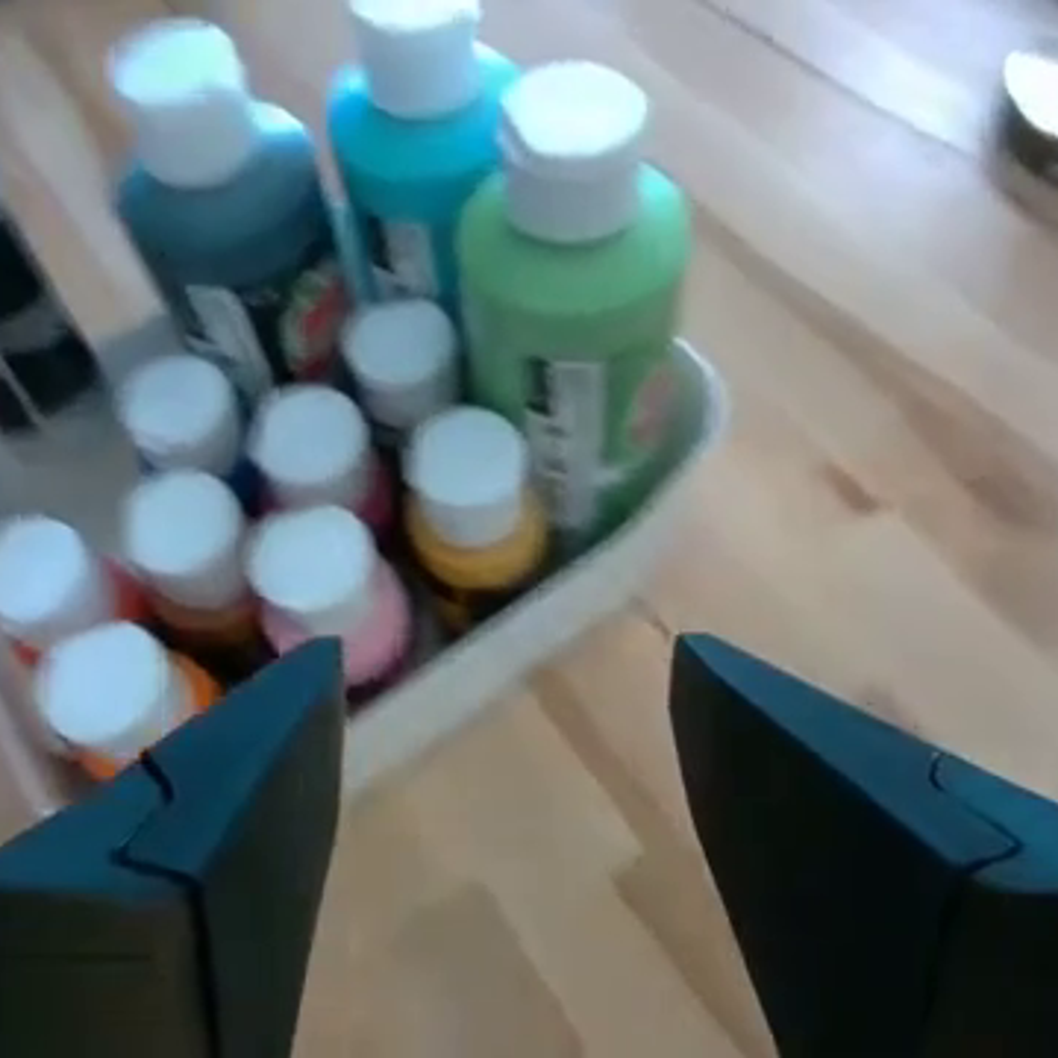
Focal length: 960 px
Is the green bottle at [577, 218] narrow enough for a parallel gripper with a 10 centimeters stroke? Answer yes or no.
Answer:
Yes.
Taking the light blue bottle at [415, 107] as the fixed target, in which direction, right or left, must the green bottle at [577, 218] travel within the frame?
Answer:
left
